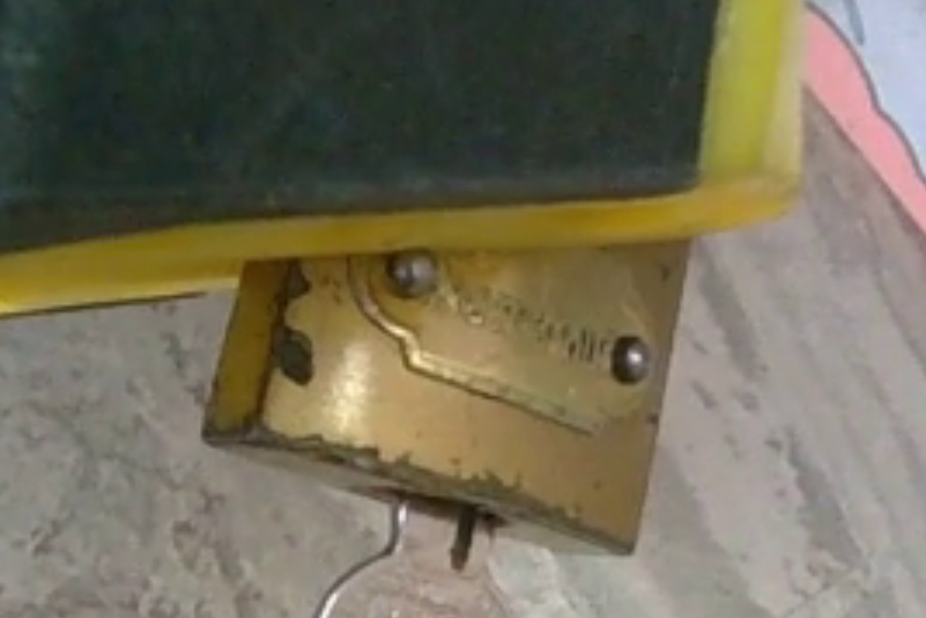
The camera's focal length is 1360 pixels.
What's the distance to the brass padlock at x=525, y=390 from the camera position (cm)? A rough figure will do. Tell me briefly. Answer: Roughly 8 centimeters.
